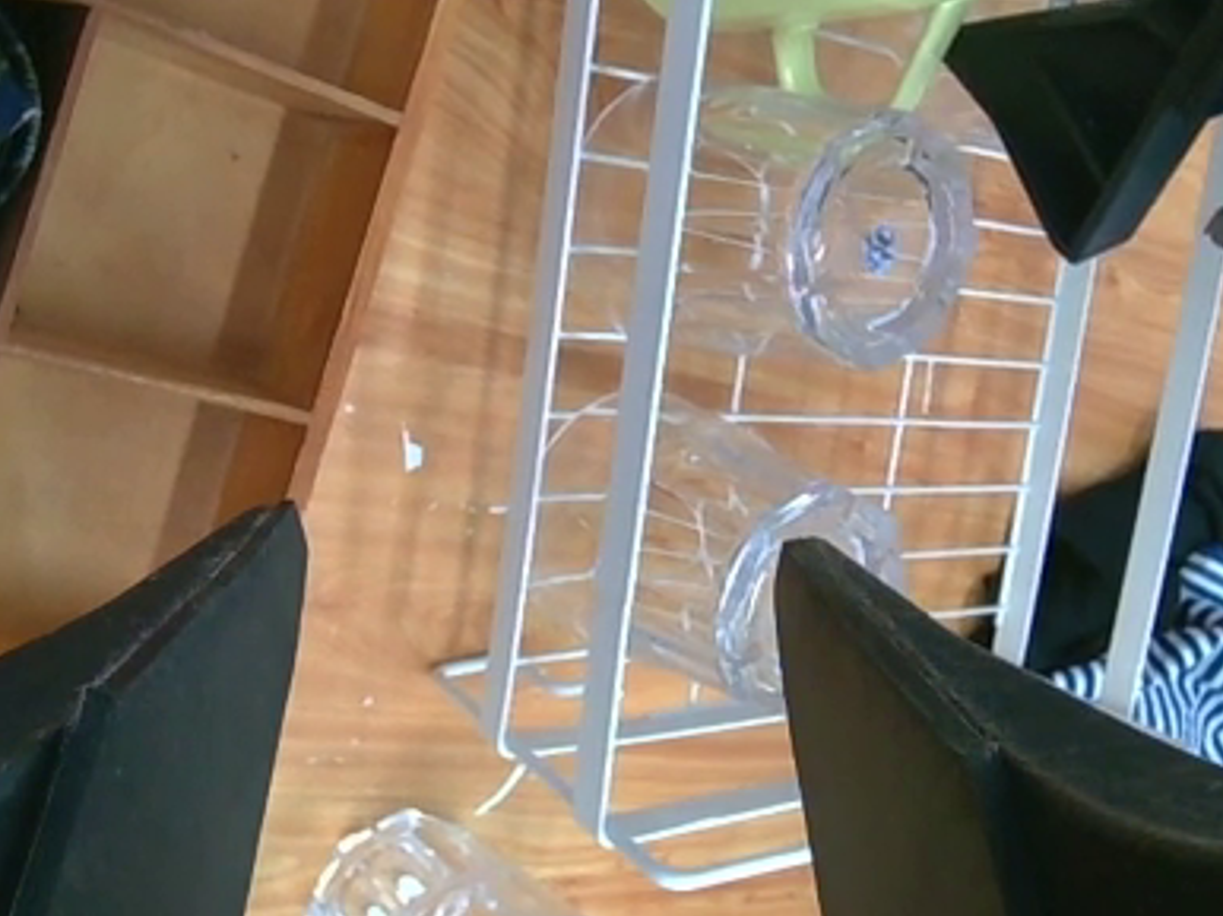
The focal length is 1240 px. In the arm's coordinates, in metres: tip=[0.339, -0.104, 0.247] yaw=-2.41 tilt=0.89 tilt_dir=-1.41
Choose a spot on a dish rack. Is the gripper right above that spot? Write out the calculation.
Dish rack: pixel (673, 771)
Spot straight below the gripper: (108, 348)
Offset right in the image: about 0.228 m
Offset up in the image: about -0.190 m
Image right, in the arm's axes = (cos(yaw), sin(yaw)) = (cos(-2.41), sin(-2.41)) = (-0.744, -0.668)
Image up, in the arm's axes = (-sin(yaw), cos(yaw)) = (0.668, -0.744)
Move = offset right * image right + offset up * image up = 0.228 * (-0.744, -0.668) + (-0.190) * (0.668, -0.744) = (-0.297, -0.011) m
Goal = tip + move = (0.339, -0.104) + (-0.297, -0.011) = (0.042, -0.115) m
Distance to move = sqrt((-0.297)^2 + (-0.011)^2) = 0.297 m
Lined up (within 0.02 m)? 0.297 >= 0.02, so no
